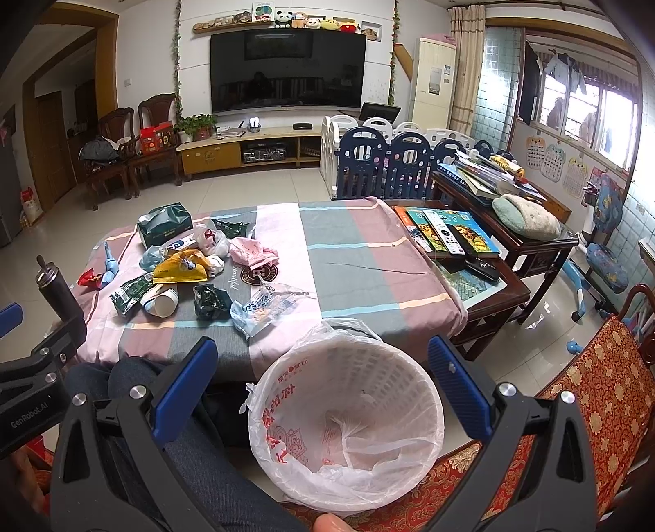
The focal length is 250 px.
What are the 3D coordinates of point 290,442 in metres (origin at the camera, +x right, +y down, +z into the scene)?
(-0.063, 0.321, 0.376)

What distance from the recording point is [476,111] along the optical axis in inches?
87.12

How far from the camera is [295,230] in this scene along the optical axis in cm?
67.4

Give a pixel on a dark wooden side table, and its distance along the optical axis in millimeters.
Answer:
(509, 294), 513 millimeters

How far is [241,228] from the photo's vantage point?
601mm

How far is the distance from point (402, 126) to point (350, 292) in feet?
8.150

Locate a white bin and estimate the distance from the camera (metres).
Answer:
(352,417), 0.496 metres

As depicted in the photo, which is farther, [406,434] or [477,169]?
[477,169]

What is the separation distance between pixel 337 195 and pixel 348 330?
155.5 cm

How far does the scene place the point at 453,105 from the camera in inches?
87.36

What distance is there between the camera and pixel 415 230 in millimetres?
662

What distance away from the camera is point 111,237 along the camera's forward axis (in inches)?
24.81

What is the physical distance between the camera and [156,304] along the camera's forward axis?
39.3 cm

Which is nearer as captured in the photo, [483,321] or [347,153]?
[483,321]

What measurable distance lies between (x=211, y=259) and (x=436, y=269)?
507mm

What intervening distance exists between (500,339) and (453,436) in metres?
0.541

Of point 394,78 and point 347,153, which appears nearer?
point 347,153

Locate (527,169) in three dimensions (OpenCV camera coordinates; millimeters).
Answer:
(2971, -1418, 2587)

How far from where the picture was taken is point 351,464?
39.0 centimetres
